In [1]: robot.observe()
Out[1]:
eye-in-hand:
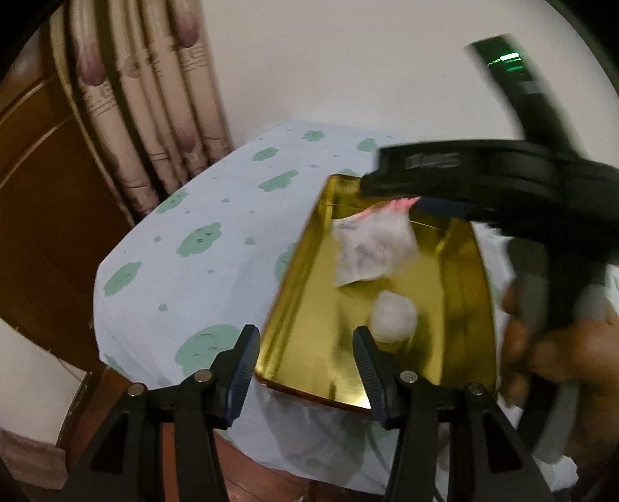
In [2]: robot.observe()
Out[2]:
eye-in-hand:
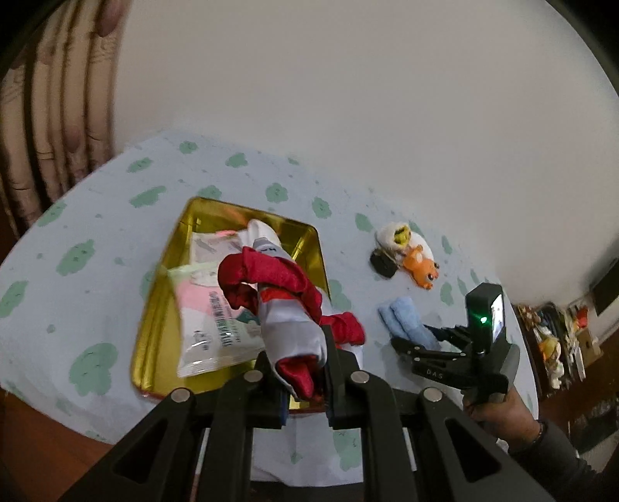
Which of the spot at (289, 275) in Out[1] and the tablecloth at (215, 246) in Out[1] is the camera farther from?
tablecloth at (215, 246) in Out[1]
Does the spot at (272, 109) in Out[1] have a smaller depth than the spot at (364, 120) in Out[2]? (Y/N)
N.
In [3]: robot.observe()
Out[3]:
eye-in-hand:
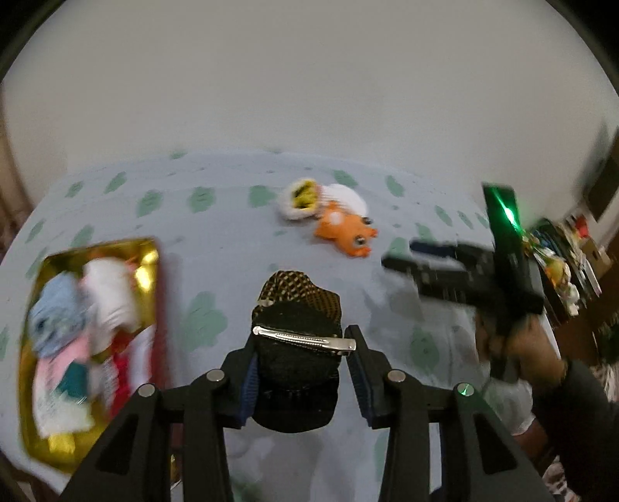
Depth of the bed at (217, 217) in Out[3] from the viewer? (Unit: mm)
323
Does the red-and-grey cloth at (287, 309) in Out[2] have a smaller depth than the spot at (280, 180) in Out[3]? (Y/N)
Y.
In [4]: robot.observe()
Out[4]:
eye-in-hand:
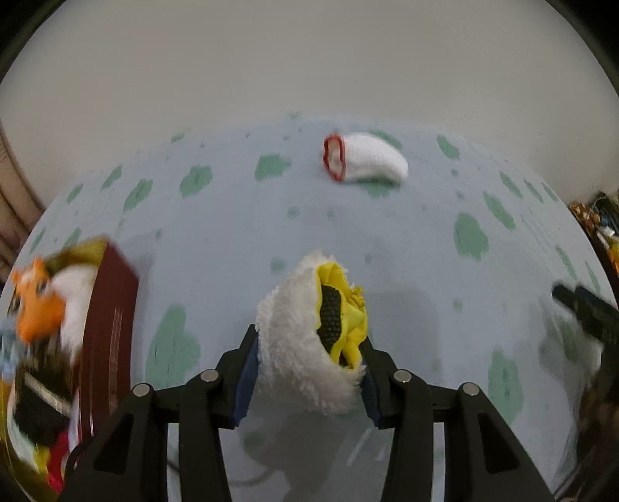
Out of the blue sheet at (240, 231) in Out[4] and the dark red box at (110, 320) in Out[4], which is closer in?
dark red box
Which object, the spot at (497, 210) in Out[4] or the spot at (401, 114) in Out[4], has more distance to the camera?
spot at (401, 114) in Out[4]
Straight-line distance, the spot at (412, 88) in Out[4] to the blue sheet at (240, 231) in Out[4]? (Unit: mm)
365
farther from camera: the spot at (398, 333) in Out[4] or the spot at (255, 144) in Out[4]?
spot at (255, 144) in Out[4]
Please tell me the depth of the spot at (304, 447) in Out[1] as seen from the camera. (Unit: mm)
144
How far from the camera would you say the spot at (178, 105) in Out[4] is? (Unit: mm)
295
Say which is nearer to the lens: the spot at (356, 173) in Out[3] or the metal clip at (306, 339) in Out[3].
metal clip at (306, 339) in Out[3]
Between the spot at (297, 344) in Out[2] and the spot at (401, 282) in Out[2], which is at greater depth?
spot at (401, 282) in Out[2]
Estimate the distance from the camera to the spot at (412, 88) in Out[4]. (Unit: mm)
284
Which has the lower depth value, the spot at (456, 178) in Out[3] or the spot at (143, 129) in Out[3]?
spot at (143, 129) in Out[3]
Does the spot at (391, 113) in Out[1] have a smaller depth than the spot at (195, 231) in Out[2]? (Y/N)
N.
